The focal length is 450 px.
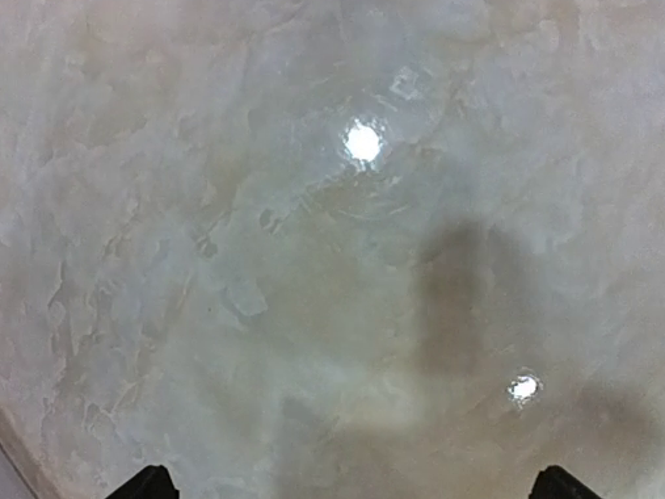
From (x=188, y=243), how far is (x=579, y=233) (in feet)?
0.496

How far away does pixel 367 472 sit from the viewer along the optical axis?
0.170 m

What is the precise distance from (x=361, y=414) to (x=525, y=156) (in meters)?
0.116

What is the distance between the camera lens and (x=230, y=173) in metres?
0.169

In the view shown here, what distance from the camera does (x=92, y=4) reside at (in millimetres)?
174

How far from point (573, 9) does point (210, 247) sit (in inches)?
6.77

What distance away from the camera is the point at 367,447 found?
169 millimetres

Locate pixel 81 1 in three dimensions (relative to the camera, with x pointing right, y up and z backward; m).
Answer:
(-0.125, 0.123, -0.175)

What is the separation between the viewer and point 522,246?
15.2cm

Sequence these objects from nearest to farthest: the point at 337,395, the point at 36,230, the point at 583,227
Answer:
the point at 583,227, the point at 337,395, the point at 36,230

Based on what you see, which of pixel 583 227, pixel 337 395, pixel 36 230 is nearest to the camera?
pixel 583 227

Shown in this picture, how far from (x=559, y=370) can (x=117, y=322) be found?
0.188 meters

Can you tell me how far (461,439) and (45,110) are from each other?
0.242 m

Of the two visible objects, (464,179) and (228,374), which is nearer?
(464,179)

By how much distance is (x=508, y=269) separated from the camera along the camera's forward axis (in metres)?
0.153

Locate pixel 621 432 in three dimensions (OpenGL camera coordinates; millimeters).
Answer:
(121, -76, -149)

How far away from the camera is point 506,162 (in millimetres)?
150

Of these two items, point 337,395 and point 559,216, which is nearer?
point 559,216

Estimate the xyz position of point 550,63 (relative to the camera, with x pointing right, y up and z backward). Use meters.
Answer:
(0.080, 0.070, -0.143)

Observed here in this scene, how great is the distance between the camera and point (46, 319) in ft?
0.635

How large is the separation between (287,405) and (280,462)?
0.029m

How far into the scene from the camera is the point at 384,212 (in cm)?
16.0
